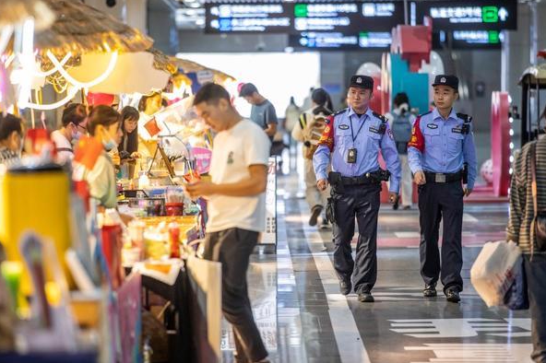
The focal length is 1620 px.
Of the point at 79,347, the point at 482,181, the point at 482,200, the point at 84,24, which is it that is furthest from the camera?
the point at 482,181

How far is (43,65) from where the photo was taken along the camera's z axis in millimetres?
15735

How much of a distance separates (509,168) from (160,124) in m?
13.5

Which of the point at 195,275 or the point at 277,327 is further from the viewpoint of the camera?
the point at 277,327

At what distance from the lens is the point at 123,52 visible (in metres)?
11.8

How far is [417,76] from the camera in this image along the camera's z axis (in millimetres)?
27580

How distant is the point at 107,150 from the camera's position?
1331 centimetres

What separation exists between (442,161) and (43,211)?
8.07 metres

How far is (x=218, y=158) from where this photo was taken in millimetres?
9374

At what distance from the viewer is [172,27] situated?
45.5m

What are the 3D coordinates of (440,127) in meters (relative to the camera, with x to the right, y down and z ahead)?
(1.42, -0.46, 13.79)

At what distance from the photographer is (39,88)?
50.0 feet

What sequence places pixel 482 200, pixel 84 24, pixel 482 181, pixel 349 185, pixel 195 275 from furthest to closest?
pixel 482 181
pixel 482 200
pixel 349 185
pixel 84 24
pixel 195 275

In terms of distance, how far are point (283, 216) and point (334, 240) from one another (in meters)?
11.5

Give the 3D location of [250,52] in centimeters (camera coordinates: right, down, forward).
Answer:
(-89, -506, 6372)

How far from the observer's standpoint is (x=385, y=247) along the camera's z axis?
19550 millimetres

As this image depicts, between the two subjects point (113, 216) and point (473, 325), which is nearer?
point (113, 216)

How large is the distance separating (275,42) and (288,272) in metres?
47.9

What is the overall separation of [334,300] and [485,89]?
165ft

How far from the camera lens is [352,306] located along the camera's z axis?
44.8 feet

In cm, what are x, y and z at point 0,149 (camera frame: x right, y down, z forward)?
(-159, -19, 945)

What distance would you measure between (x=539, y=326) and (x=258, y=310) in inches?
157

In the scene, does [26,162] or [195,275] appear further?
[195,275]
